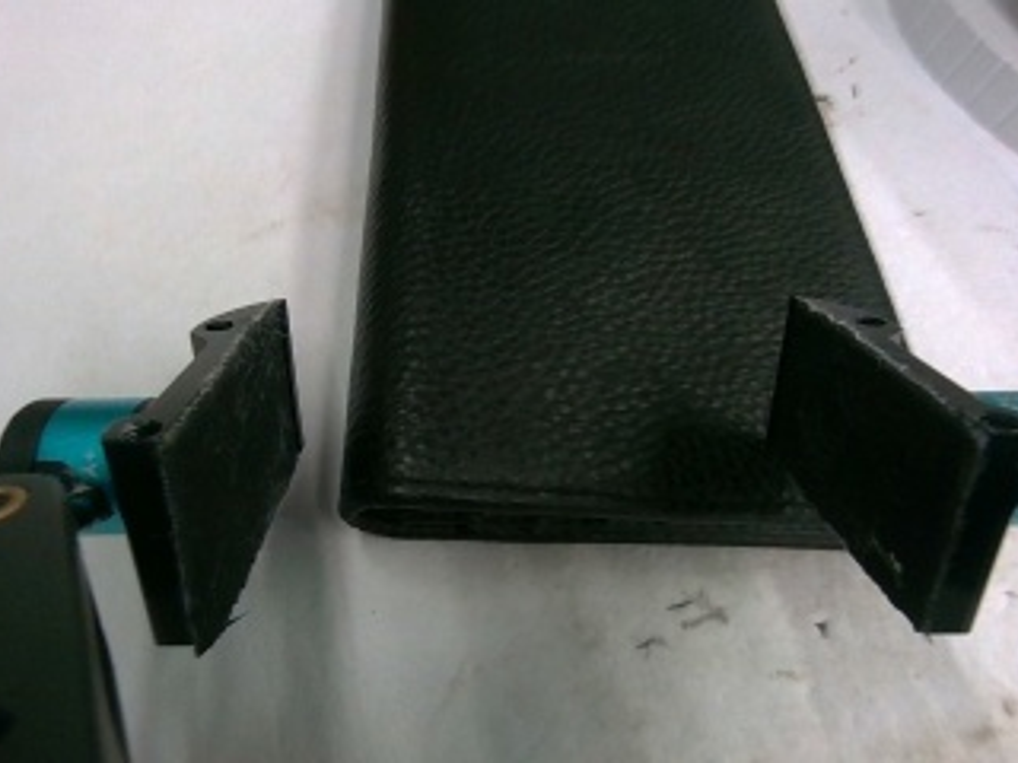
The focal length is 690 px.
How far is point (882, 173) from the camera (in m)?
0.173
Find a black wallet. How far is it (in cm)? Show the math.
Pixel: (609, 205)
Edge pixels: (362, 264), (878, 275)
Size in the image = √((878 - 362)² + (275 - 264)²) = 516 px
True size ≈ 8.5 cm
Distance = focal length · true size / size in the image = 690 · 8.5 / 516 = 11.4 cm
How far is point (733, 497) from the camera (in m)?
0.091
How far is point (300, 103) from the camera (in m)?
0.152
